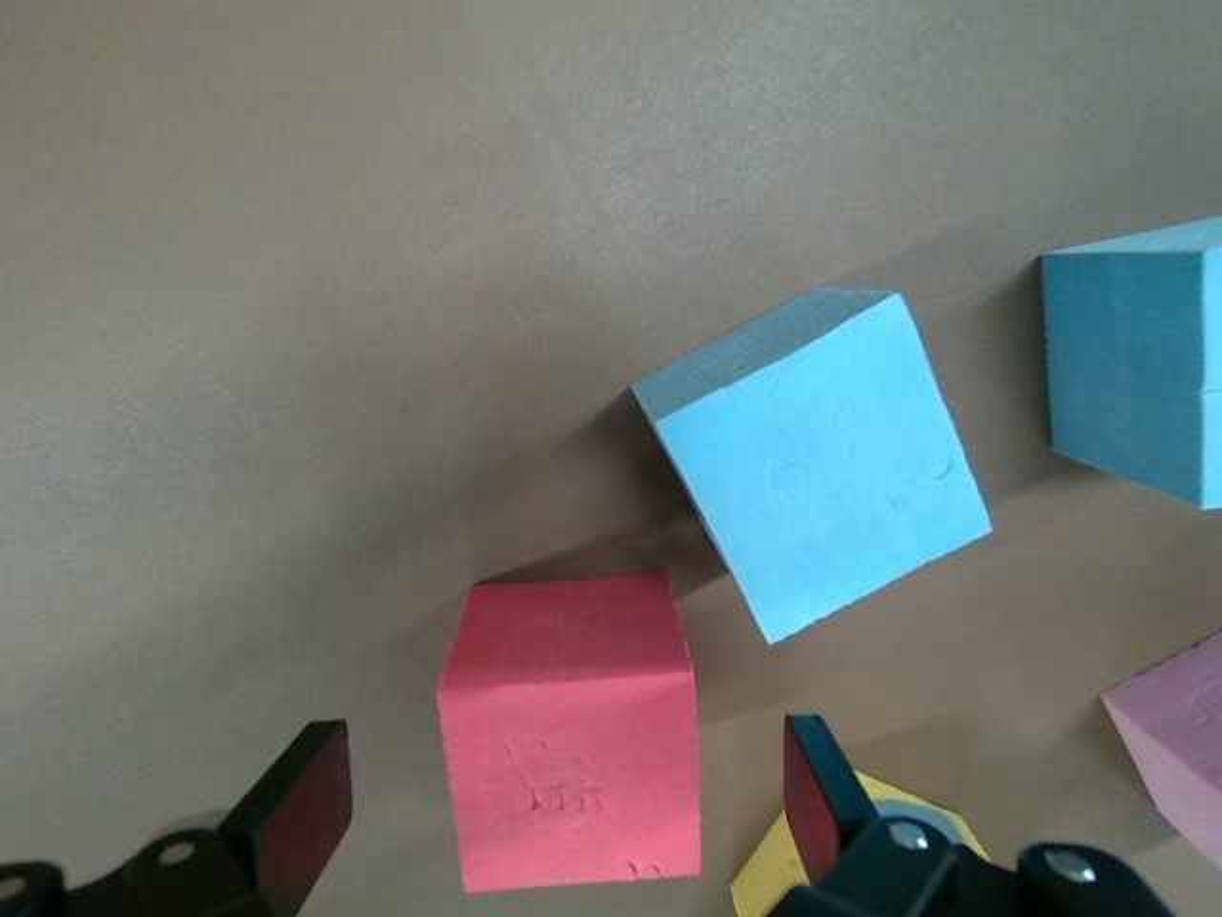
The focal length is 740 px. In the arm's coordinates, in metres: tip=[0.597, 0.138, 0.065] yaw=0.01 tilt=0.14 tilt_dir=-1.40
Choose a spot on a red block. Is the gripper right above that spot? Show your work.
Red block: at (568, 753)
Where the gripper would land: (568, 700)
Error right in the image ≈ 0.000 m
Error up in the image ≈ -0.015 m
Image right, in the arm's axes = (cos(yaw), sin(yaw)) = (cos(0.01), sin(0.01)) = (1.000, 0.010)
Image up, in the arm's axes = (-sin(yaw), cos(yaw)) = (-0.010, 1.000)
Move = error right × image right + error up × image up = 0.000 × (1.000, 0.010) + (-0.015) × (-0.010, 1.000) = (0.000, -0.015) m
Target = tip + move = (0.597, 0.138) + (0.000, -0.015) = (0.597, 0.123) m
Length of the move = √(0.000² + (-0.015)²) = 0.015 m
Lined up (within 0.02 m)? 0.015 < 0.02, so yes
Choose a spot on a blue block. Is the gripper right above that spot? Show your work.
Blue block: at (821, 490)
Where the gripper would land: (568, 700)
Error right in the image ≈ 0.058 m
Error up in the image ≈ 0.050 m
Image right, in the arm's axes = (cos(yaw), sin(yaw)) = (cos(0.01), sin(0.01)) = (1.000, 0.010)
Image up, in the arm's axes = (-sin(yaw), cos(yaw)) = (-0.010, 1.000)
Move = error right × image right + error up × image up = 0.058 × (1.000, 0.010) + 0.050 × (-0.010, 1.000) = (0.058, 0.051) m
Target = tip + move = (0.597, 0.138) + (0.058, 0.051) = (0.655, 0.189) m
Length of the move = √(0.058² + 0.051²) = 0.077 m
Lined up (within 0.02 m)? 0.077 ≥ 0.02, so no
